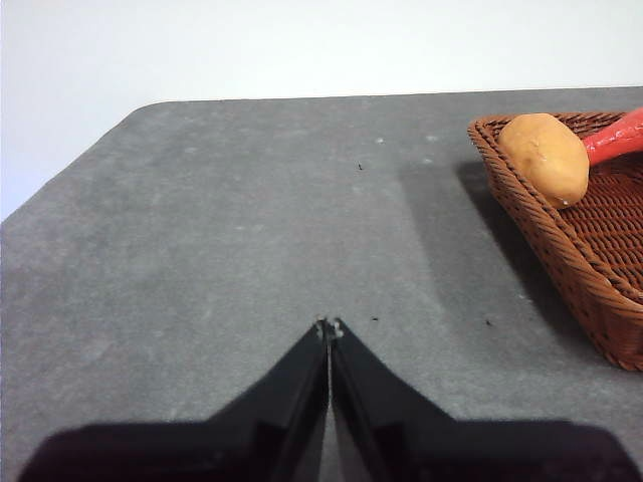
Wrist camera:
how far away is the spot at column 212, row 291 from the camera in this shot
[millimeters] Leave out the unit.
330

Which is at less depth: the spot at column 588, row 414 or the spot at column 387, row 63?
spot at column 588, row 414

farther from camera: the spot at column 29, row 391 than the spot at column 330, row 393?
yes

